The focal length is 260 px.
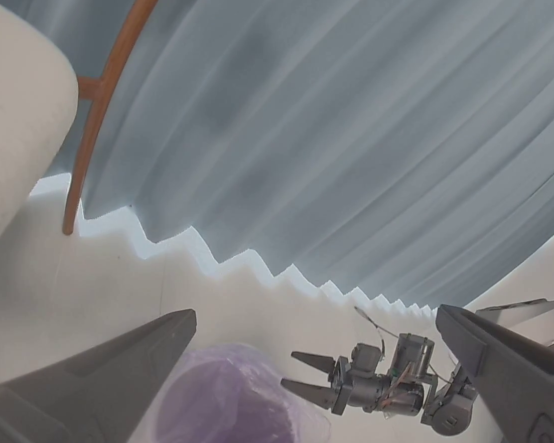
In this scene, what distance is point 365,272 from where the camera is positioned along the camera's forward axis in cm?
103.1

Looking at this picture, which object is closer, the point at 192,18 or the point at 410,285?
the point at 192,18

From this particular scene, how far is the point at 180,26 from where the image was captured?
36.7 cm

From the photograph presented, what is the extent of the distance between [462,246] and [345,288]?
59.3 cm

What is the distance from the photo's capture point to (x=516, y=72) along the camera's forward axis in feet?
1.483

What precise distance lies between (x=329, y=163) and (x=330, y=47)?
25.9 cm

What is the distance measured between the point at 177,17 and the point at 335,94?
0.352 m

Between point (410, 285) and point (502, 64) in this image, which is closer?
point (502, 64)

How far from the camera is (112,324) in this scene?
51.1 centimetres

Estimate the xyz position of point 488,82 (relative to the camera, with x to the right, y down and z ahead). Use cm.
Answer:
(54.2, -34.8, 47.7)

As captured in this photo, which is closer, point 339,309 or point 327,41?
point 327,41

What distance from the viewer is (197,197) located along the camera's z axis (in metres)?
0.640

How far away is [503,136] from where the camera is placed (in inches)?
23.98

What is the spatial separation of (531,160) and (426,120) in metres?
0.628

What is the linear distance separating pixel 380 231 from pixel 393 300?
0.698 m

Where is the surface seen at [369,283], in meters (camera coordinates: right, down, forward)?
(0.411, 0.289, 1.130)

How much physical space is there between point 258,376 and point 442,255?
3.314 feet

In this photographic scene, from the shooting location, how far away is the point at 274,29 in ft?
1.331

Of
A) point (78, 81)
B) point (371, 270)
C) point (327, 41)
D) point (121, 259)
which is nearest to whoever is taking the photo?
point (78, 81)

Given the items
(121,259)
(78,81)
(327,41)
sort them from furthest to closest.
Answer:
(121,259) → (327,41) → (78,81)

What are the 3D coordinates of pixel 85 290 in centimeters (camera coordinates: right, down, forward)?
(-42.1, 16.1, 51.1)

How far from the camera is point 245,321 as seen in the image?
0.802 metres

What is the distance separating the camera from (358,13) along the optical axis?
1.260 feet
